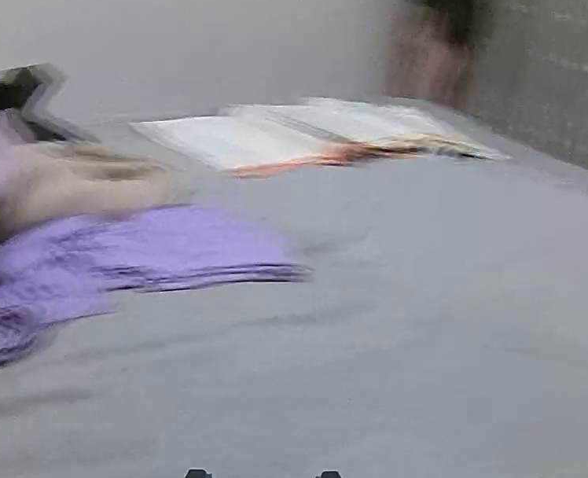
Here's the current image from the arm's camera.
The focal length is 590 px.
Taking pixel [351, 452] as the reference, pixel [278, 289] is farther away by 4 inches.
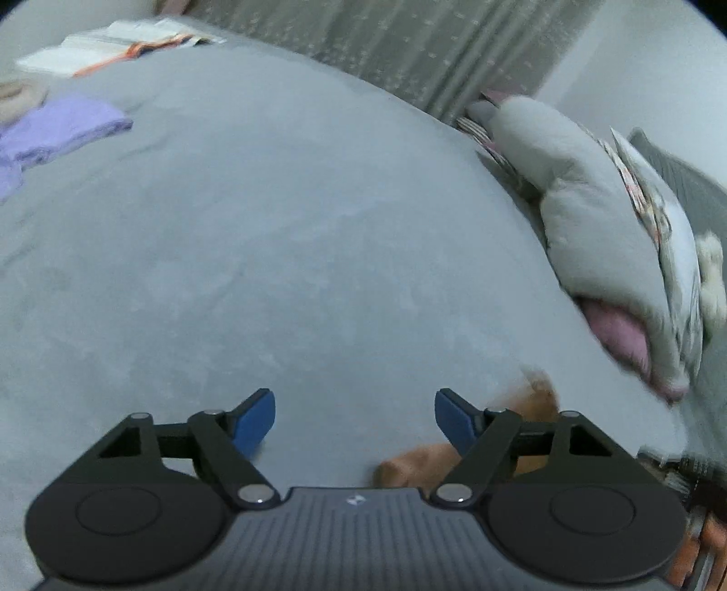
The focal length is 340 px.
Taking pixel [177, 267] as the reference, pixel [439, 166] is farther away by 18 inches.
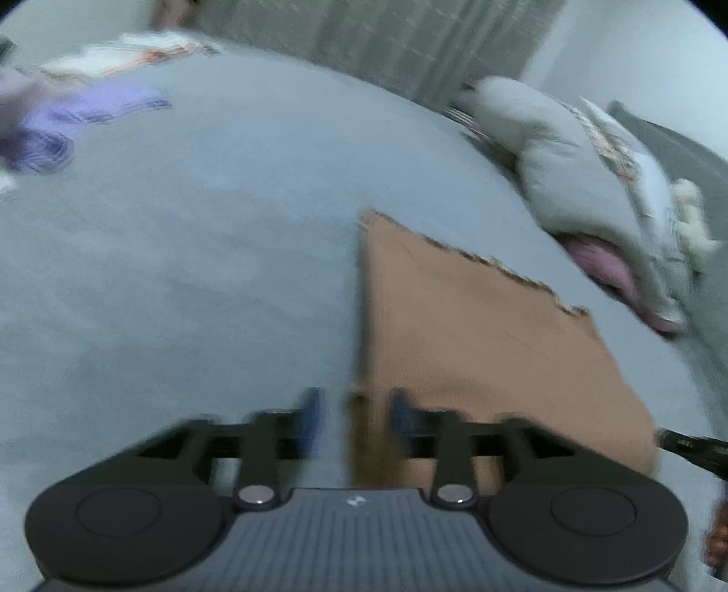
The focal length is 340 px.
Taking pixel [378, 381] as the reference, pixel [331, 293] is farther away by 2 inches.
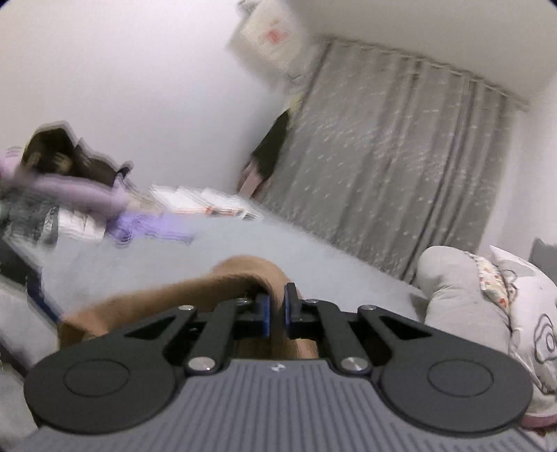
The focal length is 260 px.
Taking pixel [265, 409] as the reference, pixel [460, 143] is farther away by 77 inches.
